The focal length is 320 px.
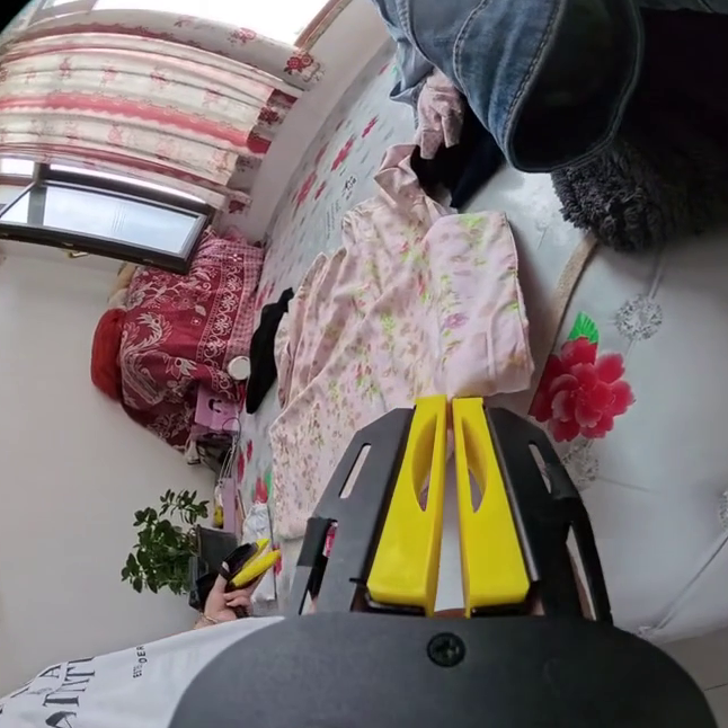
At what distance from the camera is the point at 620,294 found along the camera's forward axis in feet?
0.58

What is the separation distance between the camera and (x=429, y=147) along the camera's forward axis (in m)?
0.37

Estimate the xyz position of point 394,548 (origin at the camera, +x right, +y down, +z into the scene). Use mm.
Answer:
(6, 41, 64)

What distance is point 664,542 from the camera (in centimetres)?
10.9

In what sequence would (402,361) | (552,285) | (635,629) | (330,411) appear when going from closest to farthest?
(635,629) < (552,285) < (402,361) < (330,411)

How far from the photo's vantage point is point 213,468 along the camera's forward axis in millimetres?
1411

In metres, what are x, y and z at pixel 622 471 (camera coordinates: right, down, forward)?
(0.161, 0.065, 0.147)

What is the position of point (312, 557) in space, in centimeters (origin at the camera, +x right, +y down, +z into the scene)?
(-1.4, 4.5, 6.8)

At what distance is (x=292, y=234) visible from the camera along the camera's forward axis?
50.67 inches

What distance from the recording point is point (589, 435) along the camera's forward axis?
6.85 inches

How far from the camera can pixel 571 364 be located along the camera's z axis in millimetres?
200

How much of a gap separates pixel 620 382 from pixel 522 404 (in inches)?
3.19

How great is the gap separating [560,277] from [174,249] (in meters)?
2.00

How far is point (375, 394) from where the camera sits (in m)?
0.38

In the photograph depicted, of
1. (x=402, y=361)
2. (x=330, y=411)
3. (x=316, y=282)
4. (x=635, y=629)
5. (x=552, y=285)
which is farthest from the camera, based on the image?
(x=316, y=282)

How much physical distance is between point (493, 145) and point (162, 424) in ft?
6.00

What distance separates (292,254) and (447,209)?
2.979 feet

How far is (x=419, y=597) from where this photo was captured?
0.05 metres

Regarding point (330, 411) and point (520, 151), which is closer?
point (520, 151)

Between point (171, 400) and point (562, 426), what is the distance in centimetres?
160.7

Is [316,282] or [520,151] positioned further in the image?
[316,282]

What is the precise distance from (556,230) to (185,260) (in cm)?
183.1

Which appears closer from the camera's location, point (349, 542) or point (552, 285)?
point (349, 542)
